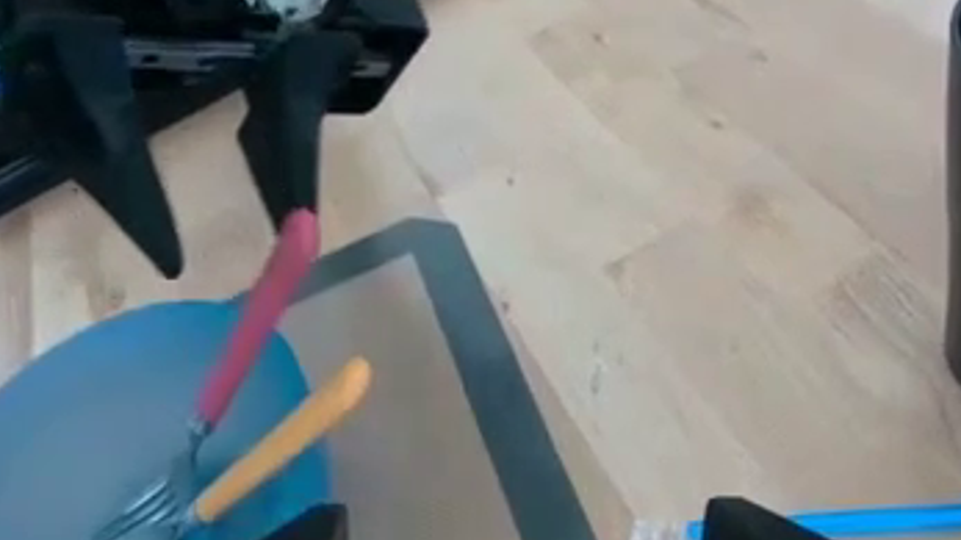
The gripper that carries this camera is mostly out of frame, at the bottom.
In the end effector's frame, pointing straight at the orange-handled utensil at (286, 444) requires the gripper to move down.
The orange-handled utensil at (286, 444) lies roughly 18.7 centimeters from the fingertips.
